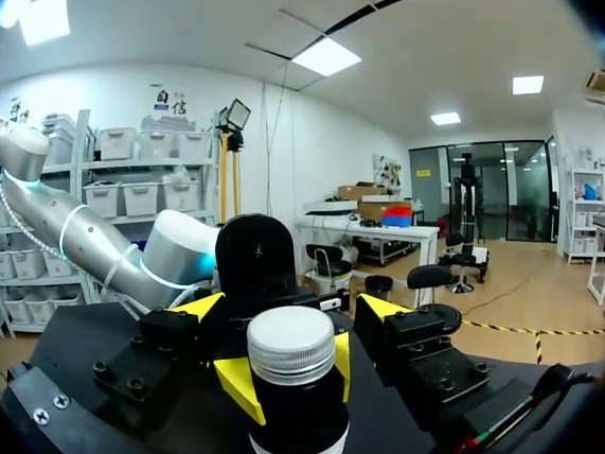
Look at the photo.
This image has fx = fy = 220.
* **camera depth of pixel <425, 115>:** 3.1 m
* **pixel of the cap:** <290, 343>
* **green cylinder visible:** no
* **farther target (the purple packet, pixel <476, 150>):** not in the image
